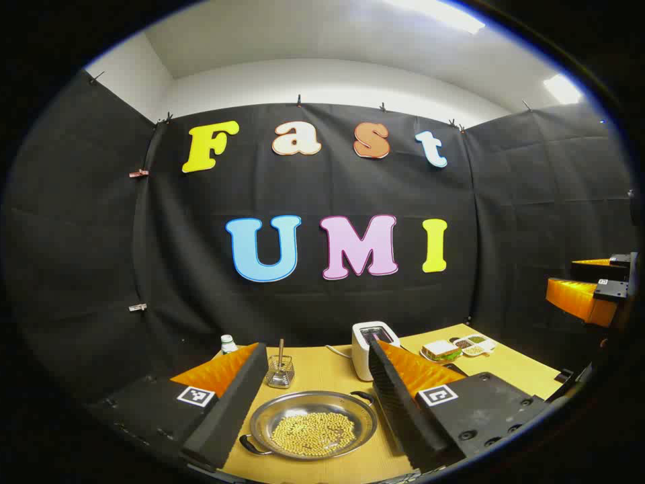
depth of the tan table near (324, 373)
Answer: 62.9 cm
depth of the bottle near (228, 344)
Answer: 56.1 cm
depth of the surface at (297, 100)
Answer: 100.9 cm
depth of the surface at (310, 186)
Answer: 96.1 cm
depth of the surface at (481, 351)
Answer: 51.4 cm
